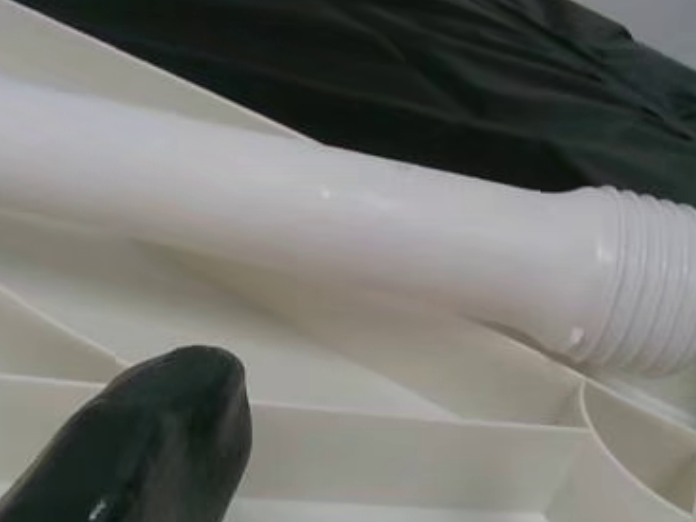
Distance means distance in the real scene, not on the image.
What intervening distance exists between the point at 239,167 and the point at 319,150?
21mm

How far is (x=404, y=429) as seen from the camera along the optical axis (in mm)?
176

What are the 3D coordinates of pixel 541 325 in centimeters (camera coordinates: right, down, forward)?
(5.1, 1.7, 19.7)

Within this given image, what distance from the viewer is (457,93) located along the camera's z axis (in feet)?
1.523

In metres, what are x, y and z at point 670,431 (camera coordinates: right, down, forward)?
(0.083, 0.044, 0.188)

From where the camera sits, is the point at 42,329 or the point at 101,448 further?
the point at 42,329

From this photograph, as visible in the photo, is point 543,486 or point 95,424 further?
point 543,486

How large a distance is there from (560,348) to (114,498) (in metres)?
0.154

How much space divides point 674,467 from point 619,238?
0.060 metres

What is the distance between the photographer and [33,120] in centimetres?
19.0

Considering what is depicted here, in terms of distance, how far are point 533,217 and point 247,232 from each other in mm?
72

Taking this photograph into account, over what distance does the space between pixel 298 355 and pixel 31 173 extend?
0.079 metres

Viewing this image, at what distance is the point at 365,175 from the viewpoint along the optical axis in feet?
0.644

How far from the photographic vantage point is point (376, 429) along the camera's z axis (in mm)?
172

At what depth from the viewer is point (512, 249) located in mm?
193

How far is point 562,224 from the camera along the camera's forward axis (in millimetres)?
194

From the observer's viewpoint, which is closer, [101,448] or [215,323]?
[101,448]

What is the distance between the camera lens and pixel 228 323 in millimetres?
216

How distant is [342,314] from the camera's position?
0.695 feet

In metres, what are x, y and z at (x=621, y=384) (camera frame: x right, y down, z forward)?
(0.077, 0.035, 0.208)

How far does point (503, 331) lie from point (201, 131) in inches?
3.72
